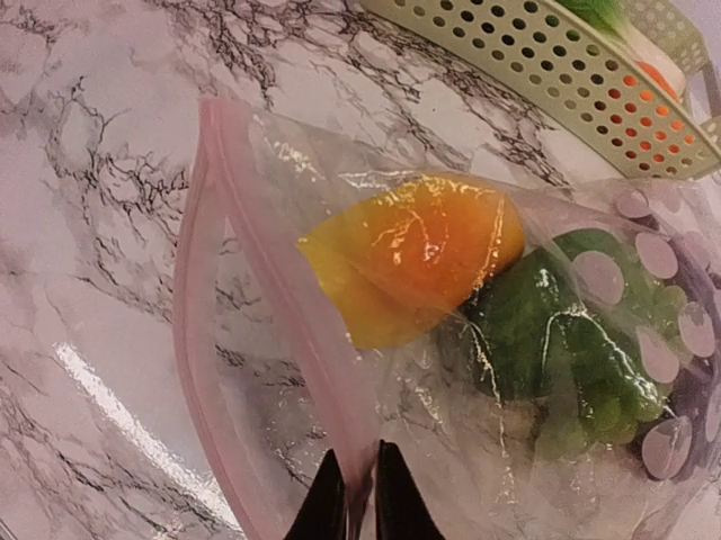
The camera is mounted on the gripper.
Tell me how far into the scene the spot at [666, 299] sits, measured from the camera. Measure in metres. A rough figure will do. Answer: 0.13 metres
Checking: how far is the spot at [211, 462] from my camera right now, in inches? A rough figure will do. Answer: 6 inches
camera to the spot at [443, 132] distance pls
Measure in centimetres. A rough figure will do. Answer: 22 centimetres
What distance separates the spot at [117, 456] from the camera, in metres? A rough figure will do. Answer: 0.15 metres
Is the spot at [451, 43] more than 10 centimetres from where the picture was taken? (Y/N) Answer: Y
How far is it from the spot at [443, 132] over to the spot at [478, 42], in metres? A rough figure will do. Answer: 0.07 metres
